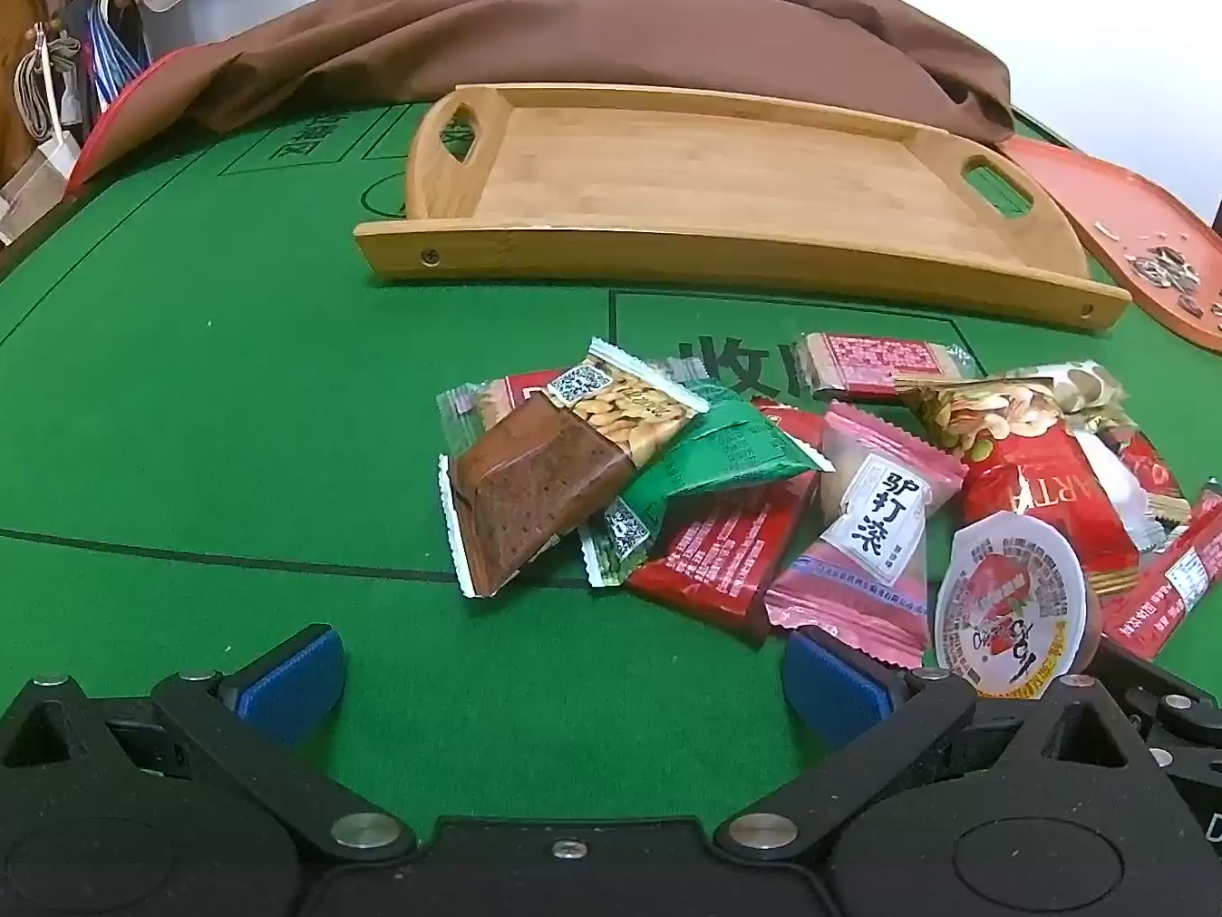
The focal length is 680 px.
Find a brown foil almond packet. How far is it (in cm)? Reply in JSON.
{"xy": [569, 449], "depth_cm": 17.1}
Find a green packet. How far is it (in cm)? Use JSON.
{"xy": [731, 444], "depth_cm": 16.4}
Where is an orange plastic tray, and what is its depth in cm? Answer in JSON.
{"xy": [1093, 190], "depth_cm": 45.0}
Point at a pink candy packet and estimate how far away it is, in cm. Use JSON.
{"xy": [856, 584], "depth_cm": 15.5}
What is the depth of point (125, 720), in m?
0.078
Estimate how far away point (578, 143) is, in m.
0.382
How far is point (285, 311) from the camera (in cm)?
26.8
